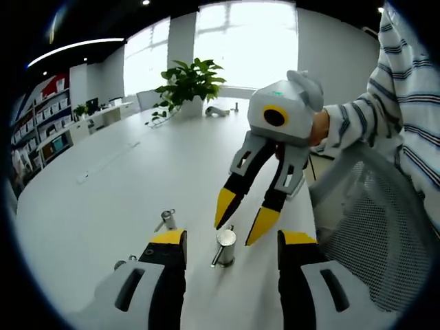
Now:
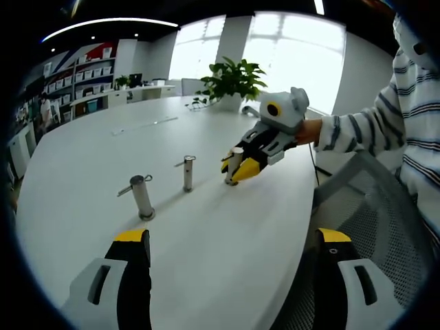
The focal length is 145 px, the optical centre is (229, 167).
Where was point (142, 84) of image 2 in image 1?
[100, 108]
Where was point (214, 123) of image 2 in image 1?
[179, 137]
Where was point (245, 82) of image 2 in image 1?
[202, 82]
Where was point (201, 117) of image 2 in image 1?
[165, 134]
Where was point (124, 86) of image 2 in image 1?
[83, 115]
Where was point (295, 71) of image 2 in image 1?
[250, 57]
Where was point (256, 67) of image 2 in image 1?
[211, 63]
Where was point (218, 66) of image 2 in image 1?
[171, 71]
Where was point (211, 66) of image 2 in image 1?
[163, 73]
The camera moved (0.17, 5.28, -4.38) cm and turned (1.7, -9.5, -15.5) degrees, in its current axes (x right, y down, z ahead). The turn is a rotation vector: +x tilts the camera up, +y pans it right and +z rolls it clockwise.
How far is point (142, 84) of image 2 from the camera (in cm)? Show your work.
Match in image 1: (100, 108)
Lens distortion: too large to triangulate
Depth by eye ~ 267.9 cm
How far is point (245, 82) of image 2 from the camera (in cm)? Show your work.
Match in image 1: (202, 82)
Lens distortion: too large to triangulate
Depth by eye ~ 79.7 cm
